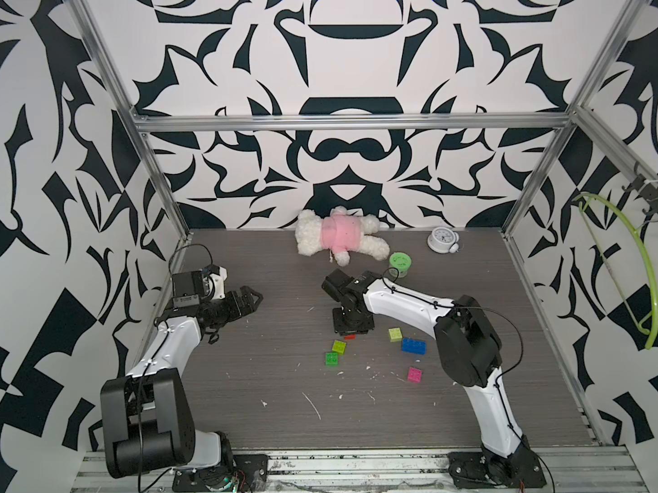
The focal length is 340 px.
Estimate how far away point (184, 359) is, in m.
0.554
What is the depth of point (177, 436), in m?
0.435
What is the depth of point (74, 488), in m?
0.744
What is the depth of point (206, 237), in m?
1.213
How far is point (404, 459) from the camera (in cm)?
78.0
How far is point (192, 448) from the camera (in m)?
0.474
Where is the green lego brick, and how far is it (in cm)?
(332, 357), 90.9 cm
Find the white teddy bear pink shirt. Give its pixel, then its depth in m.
(340, 232), 1.099 m
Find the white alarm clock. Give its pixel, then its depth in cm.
(442, 239), 116.3 cm
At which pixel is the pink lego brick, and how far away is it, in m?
(415, 374), 0.880 m
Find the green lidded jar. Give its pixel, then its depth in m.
(400, 263), 1.077 m
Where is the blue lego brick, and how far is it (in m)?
(420, 349), 0.928 m
